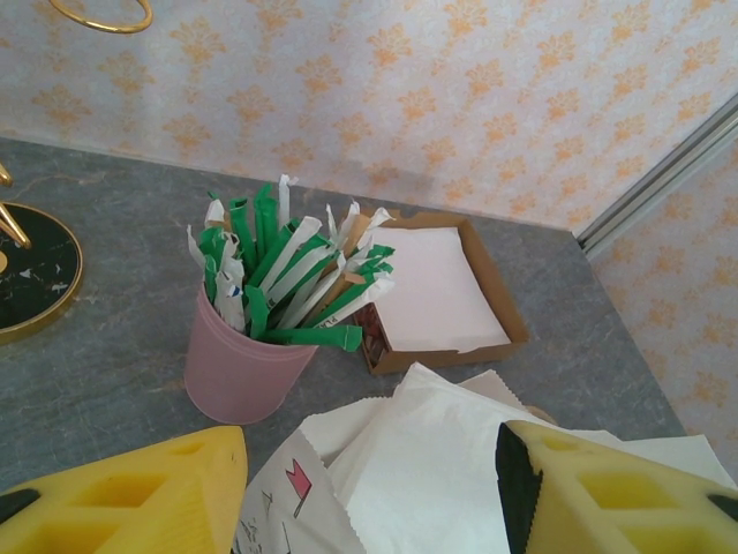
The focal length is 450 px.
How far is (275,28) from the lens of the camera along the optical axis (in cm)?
51.0

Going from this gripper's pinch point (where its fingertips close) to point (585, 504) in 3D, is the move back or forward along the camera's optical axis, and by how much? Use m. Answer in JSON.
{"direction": "back", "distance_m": 0.034}

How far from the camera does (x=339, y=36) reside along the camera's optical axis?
52.9 cm

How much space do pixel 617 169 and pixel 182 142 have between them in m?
0.712

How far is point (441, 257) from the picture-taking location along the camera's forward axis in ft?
2.151

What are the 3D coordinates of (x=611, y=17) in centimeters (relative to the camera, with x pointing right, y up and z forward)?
(31.2, 32.6, 56.3)

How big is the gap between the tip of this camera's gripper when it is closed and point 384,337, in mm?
408

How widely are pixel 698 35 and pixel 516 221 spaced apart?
36.7 cm

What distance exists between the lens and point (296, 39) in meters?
0.525

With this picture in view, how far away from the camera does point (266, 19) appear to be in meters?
0.501

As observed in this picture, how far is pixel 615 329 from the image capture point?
76.6cm

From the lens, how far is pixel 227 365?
35.3 centimetres

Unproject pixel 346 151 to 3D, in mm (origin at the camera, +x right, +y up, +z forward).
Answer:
(-25, 185, 665)

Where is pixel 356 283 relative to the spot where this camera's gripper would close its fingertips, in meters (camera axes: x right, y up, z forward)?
(-0.006, 0.031, 0.220)

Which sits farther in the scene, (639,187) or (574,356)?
(639,187)

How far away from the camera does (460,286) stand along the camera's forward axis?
0.637 meters

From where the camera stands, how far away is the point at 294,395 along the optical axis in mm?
478

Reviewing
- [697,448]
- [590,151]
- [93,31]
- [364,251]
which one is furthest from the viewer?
[590,151]

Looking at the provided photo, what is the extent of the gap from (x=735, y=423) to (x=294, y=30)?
2.725 ft

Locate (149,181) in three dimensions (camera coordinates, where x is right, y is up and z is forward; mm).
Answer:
(-270, 121, 569)

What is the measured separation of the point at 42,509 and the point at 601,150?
85.0 cm

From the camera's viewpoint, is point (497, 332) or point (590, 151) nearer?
point (497, 332)

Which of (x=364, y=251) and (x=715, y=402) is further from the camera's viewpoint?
(x=715, y=402)

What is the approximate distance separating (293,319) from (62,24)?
0.411 meters

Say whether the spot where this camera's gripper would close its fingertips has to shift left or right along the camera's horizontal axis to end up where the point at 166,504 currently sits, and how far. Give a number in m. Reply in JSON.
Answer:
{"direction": "left", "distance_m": 0.029}

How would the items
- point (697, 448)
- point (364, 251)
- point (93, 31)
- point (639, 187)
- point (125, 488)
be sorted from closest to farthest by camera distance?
1. point (125, 488)
2. point (697, 448)
3. point (364, 251)
4. point (93, 31)
5. point (639, 187)

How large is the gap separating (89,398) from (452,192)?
598mm
